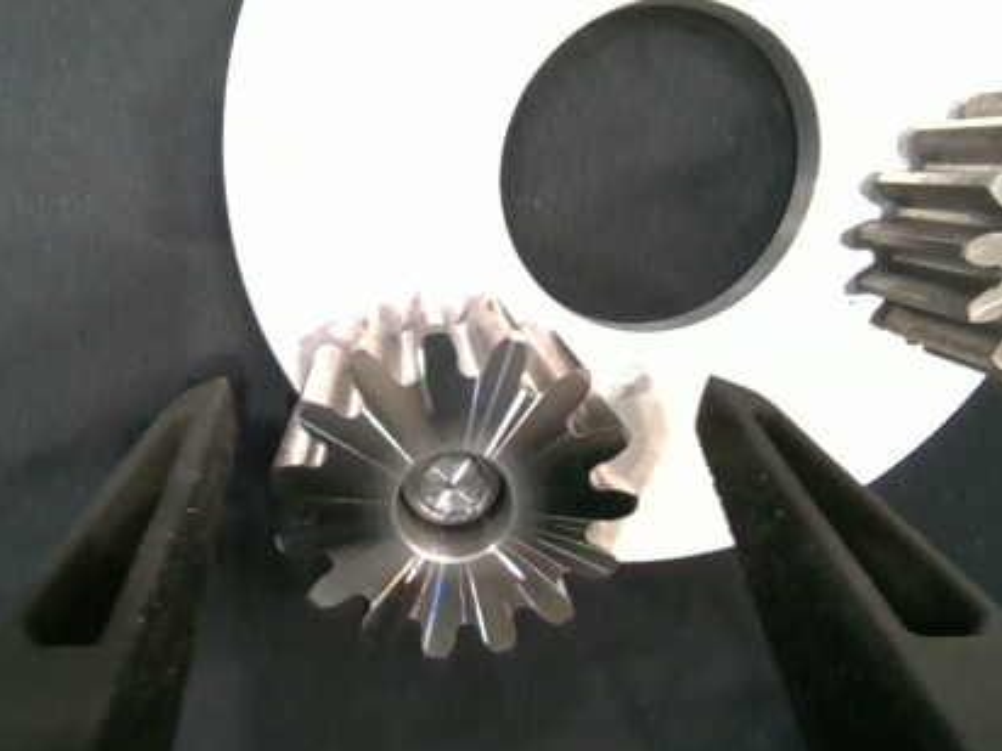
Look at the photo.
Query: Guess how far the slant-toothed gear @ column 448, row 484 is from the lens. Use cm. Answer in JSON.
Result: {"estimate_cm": 11.2}
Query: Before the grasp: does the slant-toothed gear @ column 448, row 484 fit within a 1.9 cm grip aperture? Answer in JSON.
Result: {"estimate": false}
